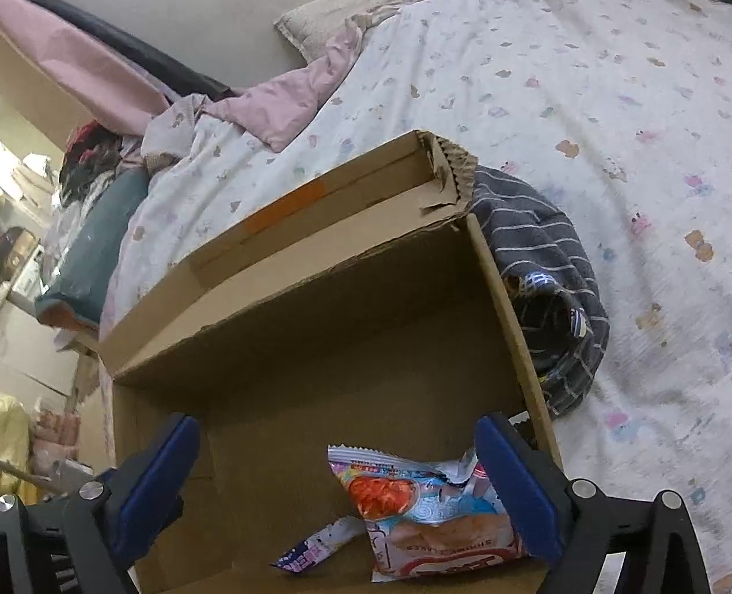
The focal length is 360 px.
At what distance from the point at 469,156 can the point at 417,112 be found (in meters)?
0.342

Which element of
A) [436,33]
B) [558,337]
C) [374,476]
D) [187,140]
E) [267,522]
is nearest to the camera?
[374,476]

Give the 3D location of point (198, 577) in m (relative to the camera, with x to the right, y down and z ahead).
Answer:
(-0.134, 0.231, 0.199)

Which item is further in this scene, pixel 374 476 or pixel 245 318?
pixel 245 318

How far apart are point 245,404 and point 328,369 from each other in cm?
8.7

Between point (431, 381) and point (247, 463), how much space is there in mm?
171

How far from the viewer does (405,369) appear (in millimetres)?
241

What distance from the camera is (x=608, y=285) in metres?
0.217

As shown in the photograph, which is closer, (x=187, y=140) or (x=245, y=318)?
(x=245, y=318)

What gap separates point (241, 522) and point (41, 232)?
3.100m

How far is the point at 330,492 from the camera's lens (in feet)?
0.749

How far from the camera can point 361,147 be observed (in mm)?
444

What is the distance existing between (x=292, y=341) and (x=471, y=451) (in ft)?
0.436

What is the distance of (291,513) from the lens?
0.233 metres

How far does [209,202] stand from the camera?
542 mm

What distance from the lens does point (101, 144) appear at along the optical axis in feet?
2.254

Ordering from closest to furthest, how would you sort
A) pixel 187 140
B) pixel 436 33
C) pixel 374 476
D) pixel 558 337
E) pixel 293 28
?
1. pixel 374 476
2. pixel 558 337
3. pixel 436 33
4. pixel 187 140
5. pixel 293 28

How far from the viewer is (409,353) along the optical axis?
24.3 cm

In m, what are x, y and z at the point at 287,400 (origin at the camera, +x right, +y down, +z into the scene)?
(-0.063, 0.083, 0.270)

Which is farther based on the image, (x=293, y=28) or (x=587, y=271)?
(x=293, y=28)

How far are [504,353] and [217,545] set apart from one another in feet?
0.934

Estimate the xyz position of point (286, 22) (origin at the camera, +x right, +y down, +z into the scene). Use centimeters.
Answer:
(-28.2, -109.1, 106.5)

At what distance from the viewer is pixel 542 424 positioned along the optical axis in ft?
0.372
